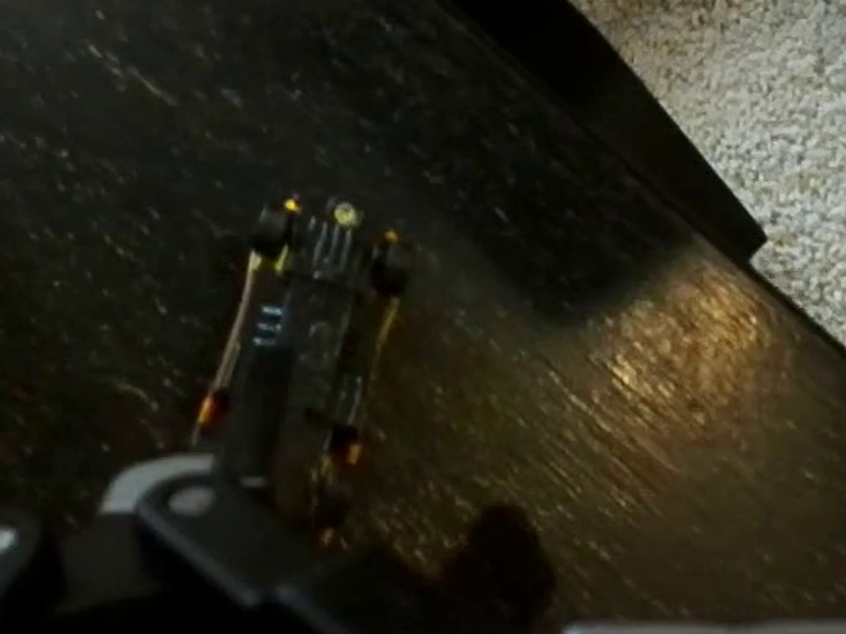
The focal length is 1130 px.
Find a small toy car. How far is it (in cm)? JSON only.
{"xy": [334, 314], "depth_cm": 21.7}
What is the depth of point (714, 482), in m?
0.23
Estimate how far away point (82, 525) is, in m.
0.21
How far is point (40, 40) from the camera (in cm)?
23.4
